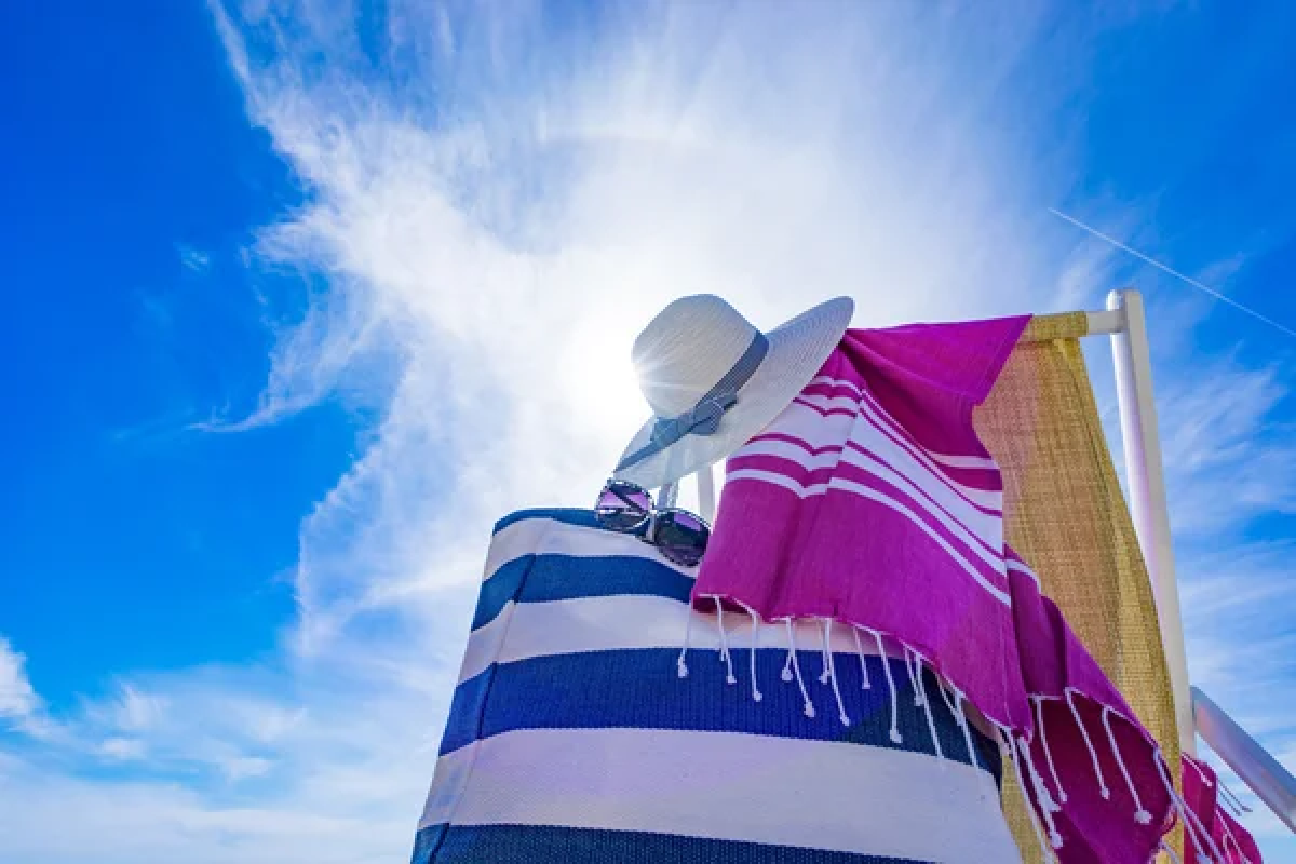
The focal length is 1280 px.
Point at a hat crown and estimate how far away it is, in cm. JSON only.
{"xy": [687, 351], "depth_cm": 170.1}
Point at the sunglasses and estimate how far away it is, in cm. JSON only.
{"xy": [653, 521], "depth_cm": 144.9}
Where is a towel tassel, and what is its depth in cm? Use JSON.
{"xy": [1046, 748], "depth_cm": 128.8}
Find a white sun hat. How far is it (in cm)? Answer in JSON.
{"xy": [718, 381], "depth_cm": 166.9}
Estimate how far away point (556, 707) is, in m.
1.24
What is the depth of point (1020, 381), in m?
1.90
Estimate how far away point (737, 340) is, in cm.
168.6
